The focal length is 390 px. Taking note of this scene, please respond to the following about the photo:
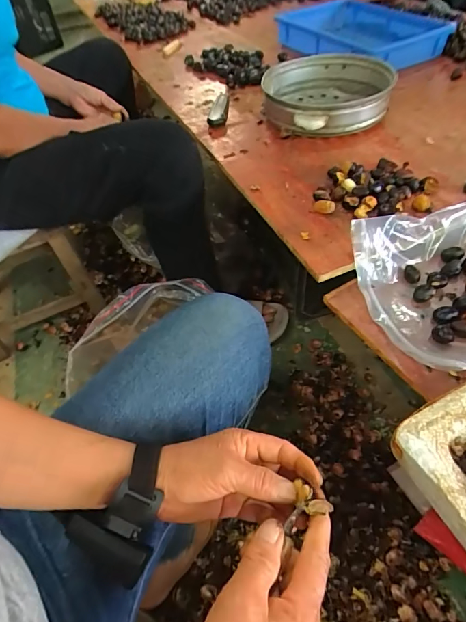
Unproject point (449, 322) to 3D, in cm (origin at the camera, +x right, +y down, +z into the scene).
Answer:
(25.1, 1.3, 45.1)

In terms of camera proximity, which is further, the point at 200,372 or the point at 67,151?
the point at 67,151

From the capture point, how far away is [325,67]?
806 millimetres

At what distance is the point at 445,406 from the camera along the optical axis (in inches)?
14.07

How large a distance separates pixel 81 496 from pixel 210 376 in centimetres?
15.3

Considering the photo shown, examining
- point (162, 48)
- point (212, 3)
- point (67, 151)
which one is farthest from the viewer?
point (212, 3)

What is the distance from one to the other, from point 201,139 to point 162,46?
1.820 ft

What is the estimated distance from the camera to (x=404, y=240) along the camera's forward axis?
507 mm

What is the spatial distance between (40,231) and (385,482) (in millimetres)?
789

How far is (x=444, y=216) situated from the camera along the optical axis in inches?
20.55

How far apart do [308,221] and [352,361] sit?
425 mm

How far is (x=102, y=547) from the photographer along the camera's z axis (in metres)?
0.320

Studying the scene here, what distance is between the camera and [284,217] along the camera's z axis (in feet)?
1.837

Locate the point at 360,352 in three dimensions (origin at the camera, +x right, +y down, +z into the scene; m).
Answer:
(0.291, 0.094, 0.890)

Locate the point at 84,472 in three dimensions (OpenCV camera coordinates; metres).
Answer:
(-0.117, 0.127, 0.307)

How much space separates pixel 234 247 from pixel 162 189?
425mm

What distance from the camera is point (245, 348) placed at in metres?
0.417

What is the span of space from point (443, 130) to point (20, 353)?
1017 mm

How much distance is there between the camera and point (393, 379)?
82.2cm

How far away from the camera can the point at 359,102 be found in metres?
0.662

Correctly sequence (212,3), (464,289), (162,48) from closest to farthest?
(464,289) < (162,48) < (212,3)

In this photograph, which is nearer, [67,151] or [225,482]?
[225,482]
